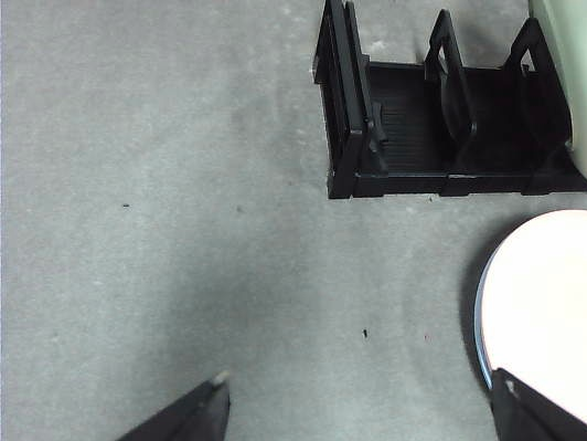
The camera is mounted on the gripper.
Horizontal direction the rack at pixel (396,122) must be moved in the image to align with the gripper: left.
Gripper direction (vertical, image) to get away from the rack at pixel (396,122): down.
